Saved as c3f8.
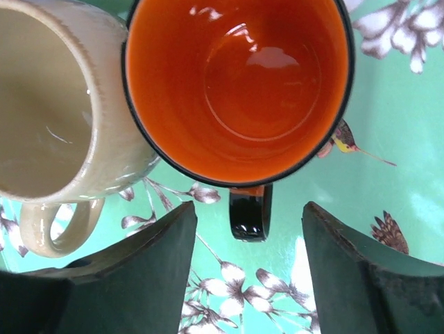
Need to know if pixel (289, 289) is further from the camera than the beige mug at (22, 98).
Yes
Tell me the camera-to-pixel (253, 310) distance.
22.8 cm
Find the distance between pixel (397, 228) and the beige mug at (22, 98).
23.7 cm
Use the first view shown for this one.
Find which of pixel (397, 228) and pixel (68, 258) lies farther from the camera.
Pixel (68, 258)
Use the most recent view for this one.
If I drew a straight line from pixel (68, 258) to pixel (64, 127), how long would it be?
13.1 cm
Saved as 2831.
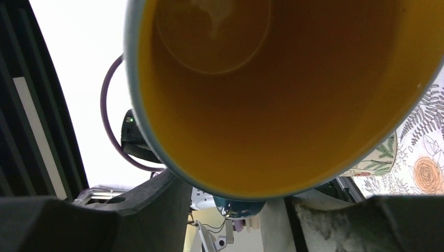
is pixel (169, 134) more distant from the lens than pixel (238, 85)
No
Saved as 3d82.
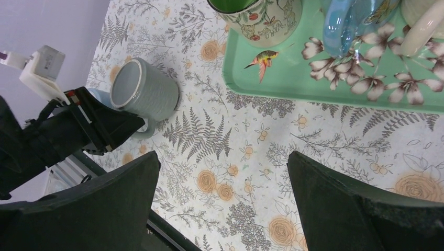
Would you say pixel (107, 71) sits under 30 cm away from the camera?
No
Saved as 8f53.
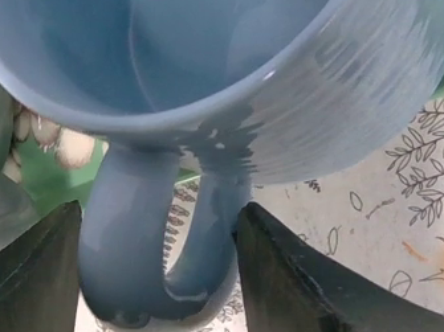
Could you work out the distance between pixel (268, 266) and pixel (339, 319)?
3.3 cm
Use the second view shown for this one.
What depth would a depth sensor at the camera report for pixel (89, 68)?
73.2 cm
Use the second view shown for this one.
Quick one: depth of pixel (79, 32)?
68.1 cm
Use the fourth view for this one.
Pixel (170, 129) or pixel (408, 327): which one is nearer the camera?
Pixel (408, 327)
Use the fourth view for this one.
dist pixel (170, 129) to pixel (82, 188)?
12.6 cm
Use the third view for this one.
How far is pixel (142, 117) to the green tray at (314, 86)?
30.2 cm
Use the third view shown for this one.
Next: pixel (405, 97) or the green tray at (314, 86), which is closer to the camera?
Pixel (405, 97)
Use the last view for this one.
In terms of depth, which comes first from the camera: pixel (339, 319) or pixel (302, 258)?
Pixel (339, 319)
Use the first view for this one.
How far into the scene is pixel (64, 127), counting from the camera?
18.8 cm
